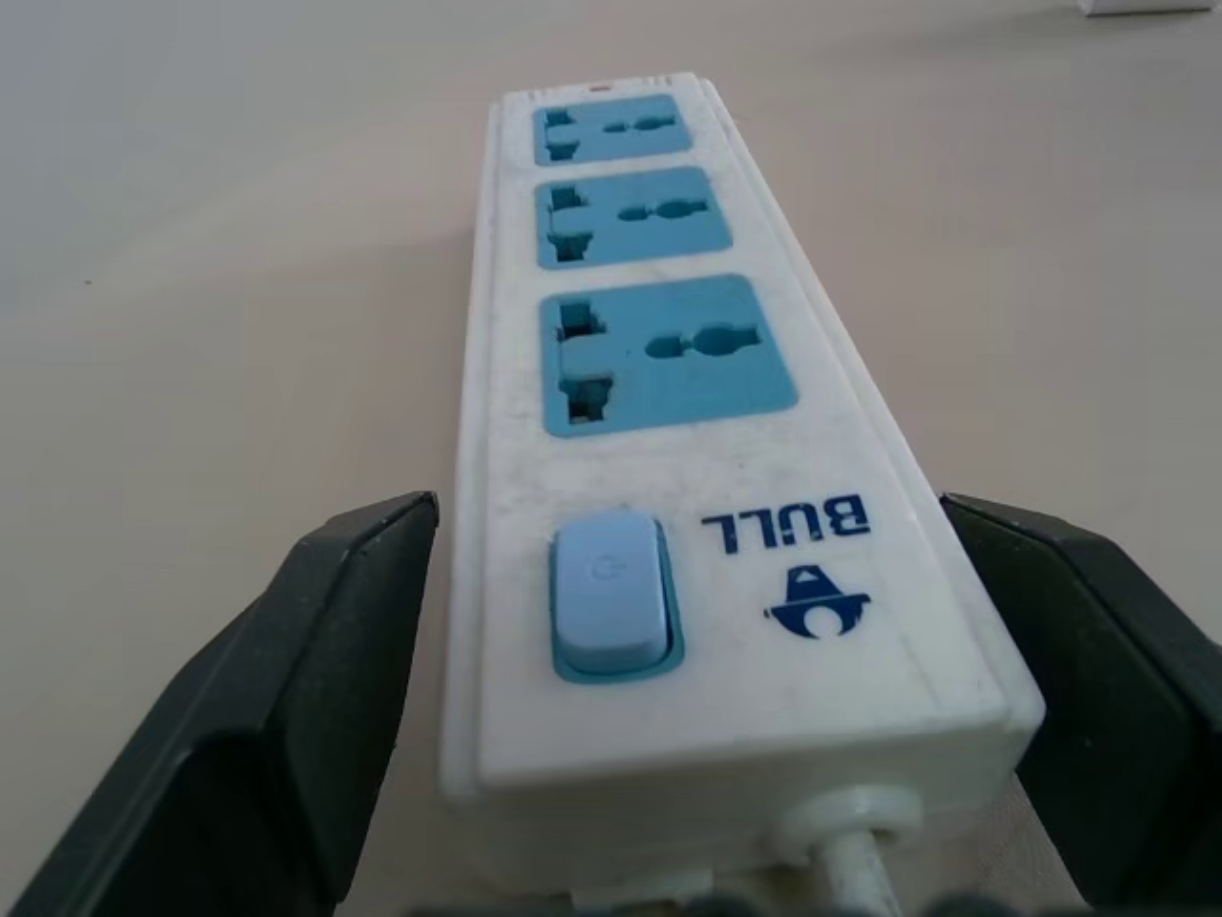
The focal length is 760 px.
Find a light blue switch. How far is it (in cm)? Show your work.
Position in the image: (608, 562)
Endpoints: (555, 595), (669, 592)
Size in pixels = sqrt((669 - 555)**2 + (595 - 592)**2) = 114 px
Actual size ~ 1.1 cm
Distance = focal length * actual size / size in pixels = 760 * 1.1 / 114 = 7.3 cm
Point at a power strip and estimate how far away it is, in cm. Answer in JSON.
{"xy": [732, 650], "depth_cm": 7.2}
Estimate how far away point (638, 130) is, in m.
0.155
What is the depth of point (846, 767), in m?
0.068
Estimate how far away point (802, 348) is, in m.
0.102
